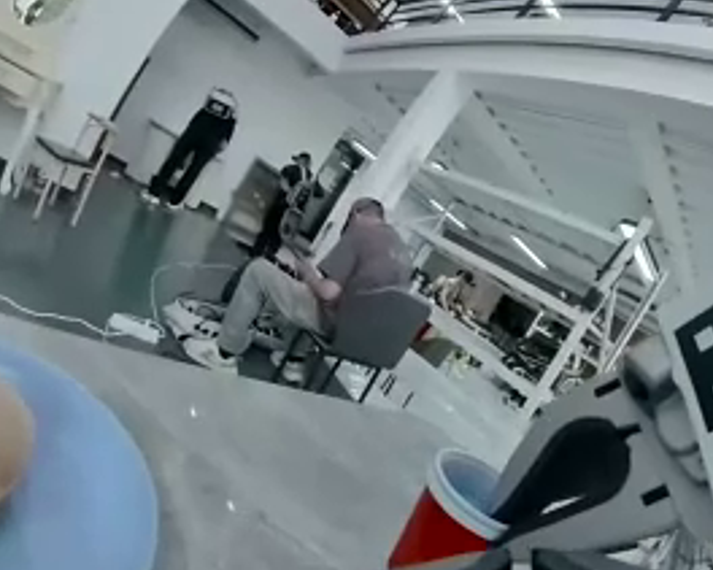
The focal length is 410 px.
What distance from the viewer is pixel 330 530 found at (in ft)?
1.004

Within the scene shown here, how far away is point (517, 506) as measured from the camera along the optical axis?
0.613 ft

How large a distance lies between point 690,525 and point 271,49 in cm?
593.8

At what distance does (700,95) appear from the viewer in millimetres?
1473

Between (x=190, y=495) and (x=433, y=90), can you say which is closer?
(x=190, y=495)

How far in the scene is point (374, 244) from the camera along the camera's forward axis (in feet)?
6.345

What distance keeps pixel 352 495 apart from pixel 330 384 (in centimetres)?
231.2

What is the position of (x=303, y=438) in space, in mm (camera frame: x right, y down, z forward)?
(-61, 158, 430)

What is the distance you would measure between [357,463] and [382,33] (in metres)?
4.755

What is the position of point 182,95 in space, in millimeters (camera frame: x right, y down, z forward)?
(-2167, -2226, 5013)

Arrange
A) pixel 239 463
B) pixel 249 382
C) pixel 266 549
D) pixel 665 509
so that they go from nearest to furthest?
pixel 665 509
pixel 266 549
pixel 239 463
pixel 249 382

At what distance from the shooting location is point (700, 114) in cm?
152.1

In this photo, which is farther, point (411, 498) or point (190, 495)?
point (411, 498)

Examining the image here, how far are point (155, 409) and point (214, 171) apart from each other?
5.654m

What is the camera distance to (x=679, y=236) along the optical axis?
2.884m

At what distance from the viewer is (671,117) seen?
5.688ft

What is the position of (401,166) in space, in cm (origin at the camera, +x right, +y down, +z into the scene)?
(31.1, -92.2, 321.2)

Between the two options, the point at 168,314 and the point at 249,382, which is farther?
the point at 168,314

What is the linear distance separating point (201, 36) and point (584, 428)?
5.872 metres

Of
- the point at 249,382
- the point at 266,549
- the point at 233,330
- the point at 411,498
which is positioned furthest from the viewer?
the point at 233,330

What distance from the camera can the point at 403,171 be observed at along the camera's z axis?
3.243 meters

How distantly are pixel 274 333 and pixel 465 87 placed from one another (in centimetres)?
236.9

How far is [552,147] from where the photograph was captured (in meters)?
3.637
